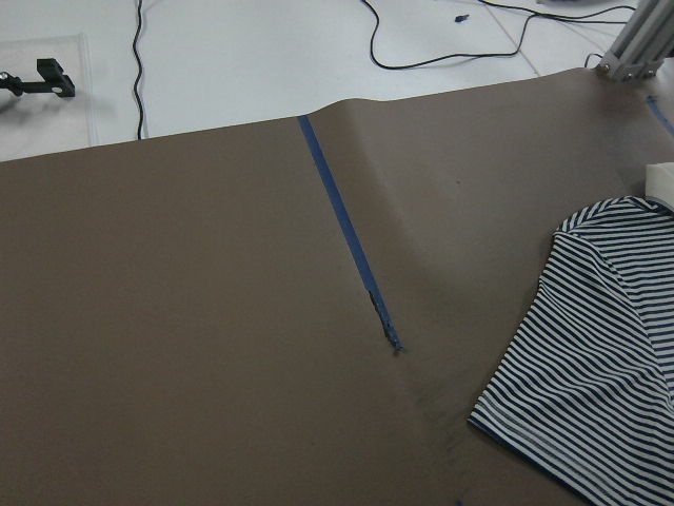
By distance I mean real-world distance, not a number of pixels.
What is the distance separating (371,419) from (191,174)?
0.26 metres

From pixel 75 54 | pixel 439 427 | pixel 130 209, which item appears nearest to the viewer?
pixel 439 427

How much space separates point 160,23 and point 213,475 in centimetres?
62.5

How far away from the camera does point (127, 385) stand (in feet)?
1.12

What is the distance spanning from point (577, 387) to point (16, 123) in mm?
647

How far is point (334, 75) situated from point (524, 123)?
28.3 centimetres

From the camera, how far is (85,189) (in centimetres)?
41.8

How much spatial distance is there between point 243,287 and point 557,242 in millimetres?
277

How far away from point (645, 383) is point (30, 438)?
44.4 cm

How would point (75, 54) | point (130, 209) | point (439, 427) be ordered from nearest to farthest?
point (439, 427) → point (130, 209) → point (75, 54)

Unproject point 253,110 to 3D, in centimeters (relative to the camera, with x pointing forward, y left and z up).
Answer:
(63.0, 10.8, 18.7)

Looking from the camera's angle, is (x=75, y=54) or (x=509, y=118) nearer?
(x=509, y=118)

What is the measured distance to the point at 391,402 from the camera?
0.35m

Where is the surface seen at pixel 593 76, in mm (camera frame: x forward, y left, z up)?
(572, -300, 210)

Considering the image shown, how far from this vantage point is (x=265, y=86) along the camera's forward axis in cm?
65.3

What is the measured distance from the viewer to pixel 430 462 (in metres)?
0.34

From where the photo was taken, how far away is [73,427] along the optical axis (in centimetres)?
32.3

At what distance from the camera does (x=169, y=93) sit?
0.63m

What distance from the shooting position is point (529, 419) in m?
0.36

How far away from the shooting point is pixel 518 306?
1.337ft

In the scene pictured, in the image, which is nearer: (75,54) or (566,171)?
(566,171)

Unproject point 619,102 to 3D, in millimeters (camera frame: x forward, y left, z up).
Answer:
(555, -321, 174)
